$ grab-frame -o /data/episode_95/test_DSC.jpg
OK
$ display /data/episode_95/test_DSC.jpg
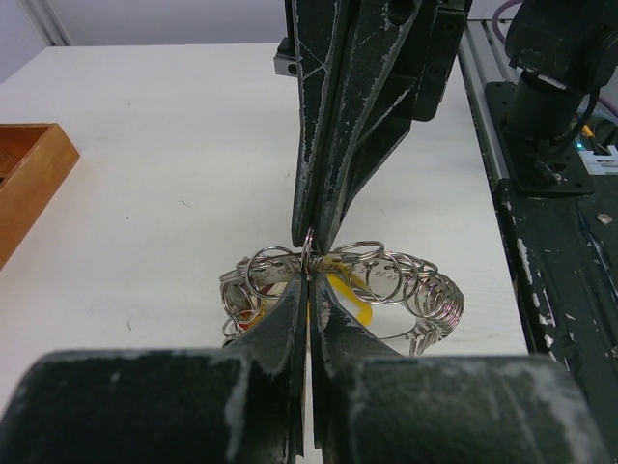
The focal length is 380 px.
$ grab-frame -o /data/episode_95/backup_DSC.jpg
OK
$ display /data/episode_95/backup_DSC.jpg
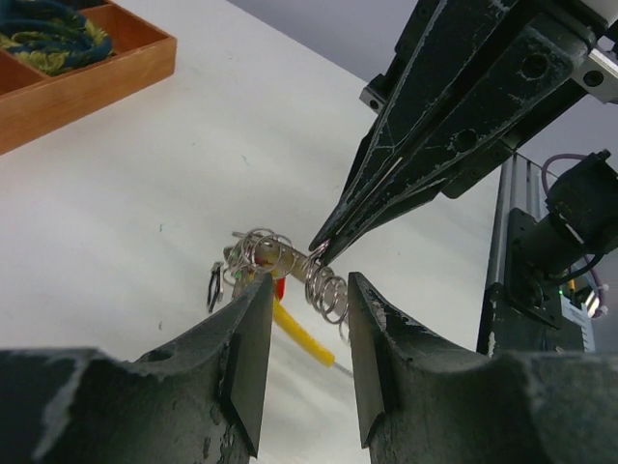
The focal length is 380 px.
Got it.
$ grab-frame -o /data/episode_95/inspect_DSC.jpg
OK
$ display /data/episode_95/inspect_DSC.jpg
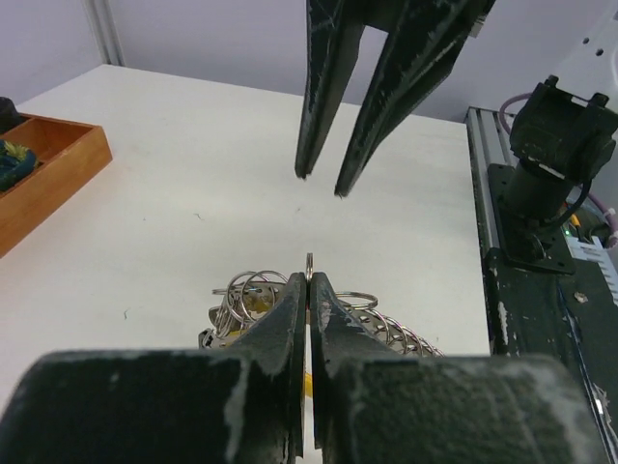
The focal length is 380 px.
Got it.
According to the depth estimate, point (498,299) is 356 millimeters from the camera.
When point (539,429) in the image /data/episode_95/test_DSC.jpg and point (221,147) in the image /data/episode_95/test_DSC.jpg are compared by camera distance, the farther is point (221,147) in the image /data/episode_95/test_DSC.jpg.
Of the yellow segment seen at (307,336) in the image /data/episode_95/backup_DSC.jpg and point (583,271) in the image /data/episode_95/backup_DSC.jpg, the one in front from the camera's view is the yellow segment seen at (307,336) in the image /data/episode_95/backup_DSC.jpg.
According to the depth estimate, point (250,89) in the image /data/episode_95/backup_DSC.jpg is 529 millimeters from the camera.
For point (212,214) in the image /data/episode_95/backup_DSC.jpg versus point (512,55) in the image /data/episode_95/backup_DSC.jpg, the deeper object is point (212,214) in the image /data/episode_95/backup_DSC.jpg.
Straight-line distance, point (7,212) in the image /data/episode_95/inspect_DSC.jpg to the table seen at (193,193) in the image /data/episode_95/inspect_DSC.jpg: 177 millimeters.
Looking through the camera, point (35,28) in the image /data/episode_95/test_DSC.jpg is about 672 millimeters away.
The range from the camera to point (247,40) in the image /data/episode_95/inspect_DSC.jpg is 699 millimeters.
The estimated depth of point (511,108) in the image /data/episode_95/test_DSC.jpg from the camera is 399 millimeters.
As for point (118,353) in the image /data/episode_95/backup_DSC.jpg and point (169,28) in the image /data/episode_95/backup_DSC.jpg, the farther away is point (169,28) in the image /data/episode_95/backup_DSC.jpg.
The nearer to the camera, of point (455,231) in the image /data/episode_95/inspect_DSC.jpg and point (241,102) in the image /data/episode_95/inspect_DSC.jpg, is point (455,231) in the image /data/episode_95/inspect_DSC.jpg.
